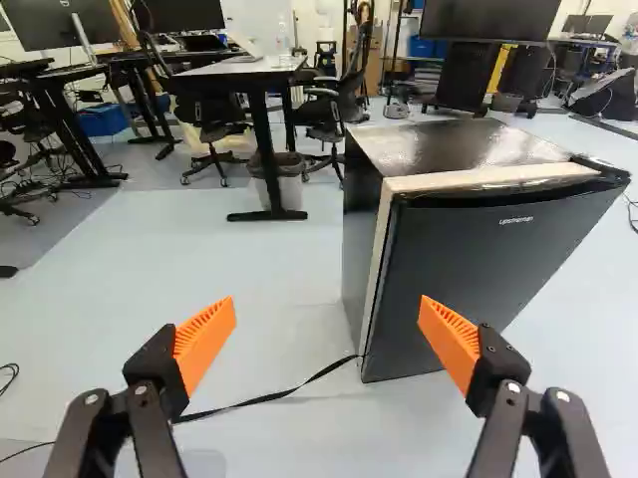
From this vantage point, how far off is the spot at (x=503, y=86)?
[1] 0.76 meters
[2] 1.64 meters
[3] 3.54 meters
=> 3
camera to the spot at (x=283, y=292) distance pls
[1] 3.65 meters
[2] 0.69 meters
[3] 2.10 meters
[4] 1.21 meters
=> 4
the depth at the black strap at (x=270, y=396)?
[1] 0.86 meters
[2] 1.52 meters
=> 1
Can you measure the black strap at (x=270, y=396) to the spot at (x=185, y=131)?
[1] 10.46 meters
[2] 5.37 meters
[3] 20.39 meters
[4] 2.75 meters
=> 4
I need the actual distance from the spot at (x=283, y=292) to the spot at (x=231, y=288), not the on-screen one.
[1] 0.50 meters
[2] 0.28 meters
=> 2
